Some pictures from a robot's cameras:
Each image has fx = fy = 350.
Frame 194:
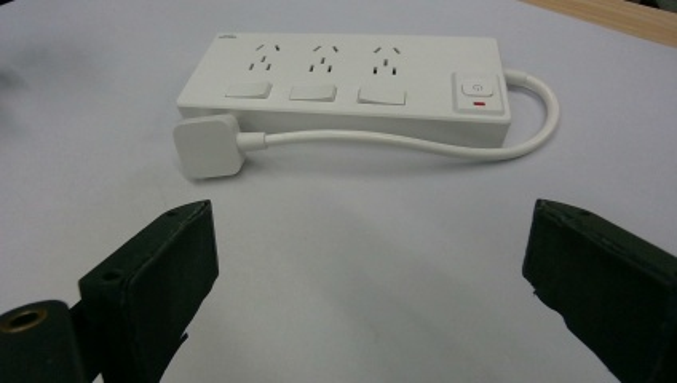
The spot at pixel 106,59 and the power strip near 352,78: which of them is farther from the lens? The spot at pixel 106,59
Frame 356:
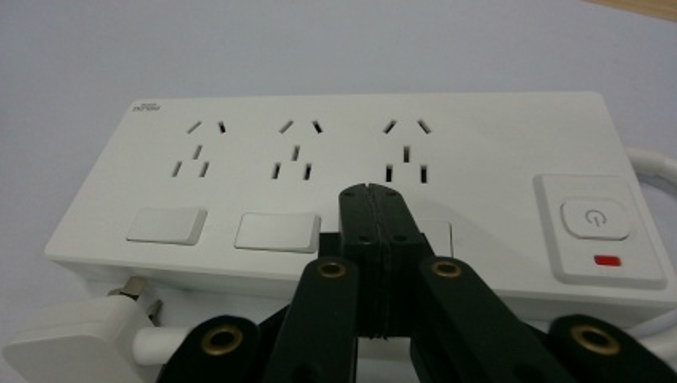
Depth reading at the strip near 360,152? 13.7 centimeters
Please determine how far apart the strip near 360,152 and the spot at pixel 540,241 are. 6.9 centimeters
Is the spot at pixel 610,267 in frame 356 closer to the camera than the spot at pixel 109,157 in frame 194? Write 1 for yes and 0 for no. 1
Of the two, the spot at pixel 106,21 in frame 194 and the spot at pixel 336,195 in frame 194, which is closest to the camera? The spot at pixel 336,195 in frame 194
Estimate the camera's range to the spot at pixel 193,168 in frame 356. 14.4 centimeters
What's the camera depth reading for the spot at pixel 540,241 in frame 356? 10.8 centimeters
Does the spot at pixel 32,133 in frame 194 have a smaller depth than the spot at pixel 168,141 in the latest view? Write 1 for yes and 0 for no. 0
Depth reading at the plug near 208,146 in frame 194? 20.4 centimeters
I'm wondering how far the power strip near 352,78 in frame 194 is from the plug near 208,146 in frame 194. 10.1 centimeters
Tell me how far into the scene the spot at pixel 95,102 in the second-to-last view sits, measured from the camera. 27.7 centimeters
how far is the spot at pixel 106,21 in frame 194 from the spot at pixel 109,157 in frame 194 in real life 20.3 centimeters
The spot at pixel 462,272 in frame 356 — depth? 7.1 centimeters
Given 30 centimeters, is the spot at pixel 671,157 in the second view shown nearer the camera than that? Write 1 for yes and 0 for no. 1
